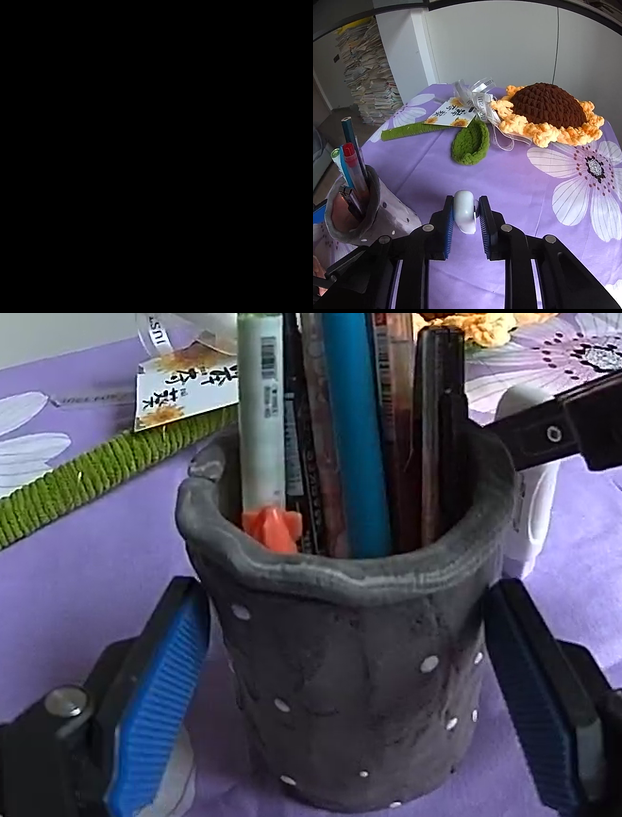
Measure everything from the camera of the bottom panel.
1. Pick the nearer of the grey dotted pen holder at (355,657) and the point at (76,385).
grey dotted pen holder at (355,657)
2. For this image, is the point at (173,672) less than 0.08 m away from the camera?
No.
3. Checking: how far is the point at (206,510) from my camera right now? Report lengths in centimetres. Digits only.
11.2
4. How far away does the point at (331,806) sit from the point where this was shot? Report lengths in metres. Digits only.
0.160
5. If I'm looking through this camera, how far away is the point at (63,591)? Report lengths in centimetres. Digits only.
24.3
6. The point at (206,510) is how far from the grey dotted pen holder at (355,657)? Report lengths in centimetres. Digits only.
4.0
